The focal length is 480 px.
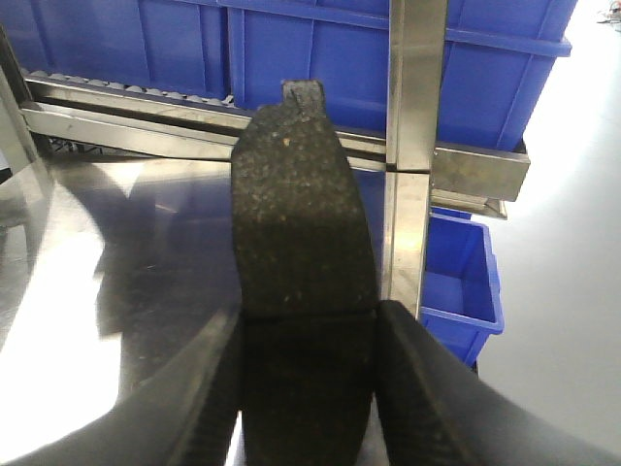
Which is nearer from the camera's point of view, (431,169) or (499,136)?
(431,169)

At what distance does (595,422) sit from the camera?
1.240m

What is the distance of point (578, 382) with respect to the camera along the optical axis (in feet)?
4.372

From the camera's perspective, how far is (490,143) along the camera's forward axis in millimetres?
706

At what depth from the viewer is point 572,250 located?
1.746 metres

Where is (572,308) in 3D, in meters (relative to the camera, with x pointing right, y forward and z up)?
(0.841, 1.542, -0.289)

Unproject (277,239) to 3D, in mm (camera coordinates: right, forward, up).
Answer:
(-7, 109, -5)

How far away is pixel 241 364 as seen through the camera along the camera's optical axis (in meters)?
0.109

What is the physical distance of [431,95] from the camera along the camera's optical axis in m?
0.584

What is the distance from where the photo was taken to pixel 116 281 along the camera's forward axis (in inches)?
19.58

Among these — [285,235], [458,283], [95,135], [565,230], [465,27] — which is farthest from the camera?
[565,230]

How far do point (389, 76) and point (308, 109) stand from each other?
501 millimetres

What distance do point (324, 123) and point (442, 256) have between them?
4.283ft

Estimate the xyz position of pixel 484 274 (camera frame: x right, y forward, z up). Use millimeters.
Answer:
(421, 1158, -136)

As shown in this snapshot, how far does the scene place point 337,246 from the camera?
0.359 ft

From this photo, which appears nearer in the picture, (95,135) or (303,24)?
(303,24)

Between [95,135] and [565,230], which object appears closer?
[95,135]

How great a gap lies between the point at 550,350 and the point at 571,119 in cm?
160.2

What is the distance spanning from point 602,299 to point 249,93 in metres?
1.411

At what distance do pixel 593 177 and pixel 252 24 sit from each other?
1.969 m

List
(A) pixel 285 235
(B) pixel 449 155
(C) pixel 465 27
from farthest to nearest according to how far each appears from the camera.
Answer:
1. (B) pixel 449 155
2. (C) pixel 465 27
3. (A) pixel 285 235

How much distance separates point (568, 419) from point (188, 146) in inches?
46.62

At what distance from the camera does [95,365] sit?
412mm
